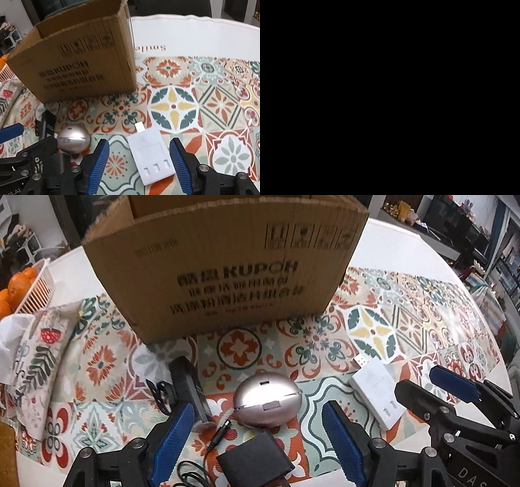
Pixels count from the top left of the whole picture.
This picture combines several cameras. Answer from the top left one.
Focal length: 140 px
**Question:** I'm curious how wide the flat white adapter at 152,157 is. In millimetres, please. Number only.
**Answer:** 46

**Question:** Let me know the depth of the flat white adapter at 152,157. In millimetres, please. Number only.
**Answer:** 174

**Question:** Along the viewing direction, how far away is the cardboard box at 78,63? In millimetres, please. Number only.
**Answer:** 189

